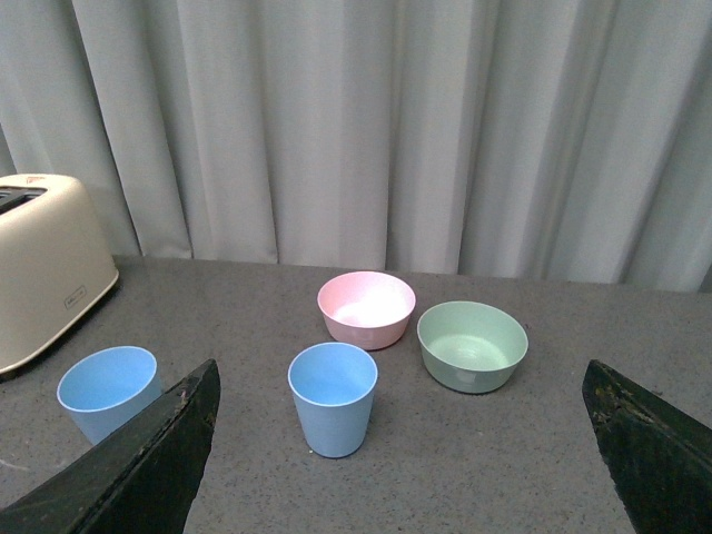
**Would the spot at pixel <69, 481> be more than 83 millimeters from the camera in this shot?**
No.

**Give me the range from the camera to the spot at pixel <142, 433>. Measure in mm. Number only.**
74

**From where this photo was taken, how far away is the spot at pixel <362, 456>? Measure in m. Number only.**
0.402

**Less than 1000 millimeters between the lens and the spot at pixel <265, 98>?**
Yes.

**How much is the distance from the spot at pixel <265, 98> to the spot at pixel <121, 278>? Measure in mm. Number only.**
344

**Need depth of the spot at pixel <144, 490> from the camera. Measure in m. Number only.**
0.070

